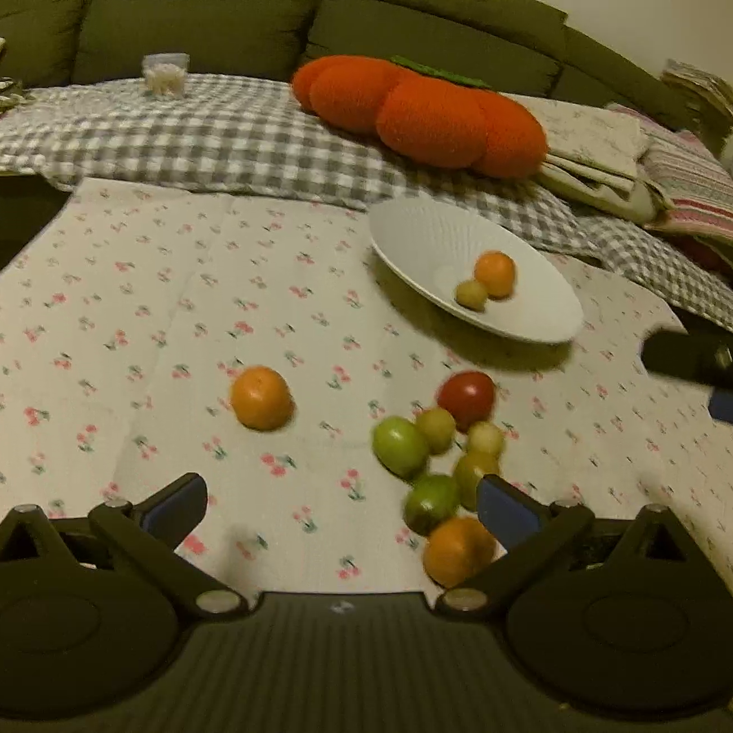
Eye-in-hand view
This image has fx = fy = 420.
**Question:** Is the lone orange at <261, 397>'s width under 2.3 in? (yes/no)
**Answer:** yes

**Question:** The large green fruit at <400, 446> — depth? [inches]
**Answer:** roughly 8.7 in

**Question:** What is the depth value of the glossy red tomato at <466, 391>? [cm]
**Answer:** roughly 25.1 cm

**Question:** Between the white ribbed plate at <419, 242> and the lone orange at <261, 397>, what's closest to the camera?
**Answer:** the lone orange

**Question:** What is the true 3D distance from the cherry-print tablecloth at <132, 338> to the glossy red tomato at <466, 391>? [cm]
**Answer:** roughly 22.3 cm

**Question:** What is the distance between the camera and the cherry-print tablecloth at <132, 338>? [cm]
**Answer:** roughly 26.3 cm

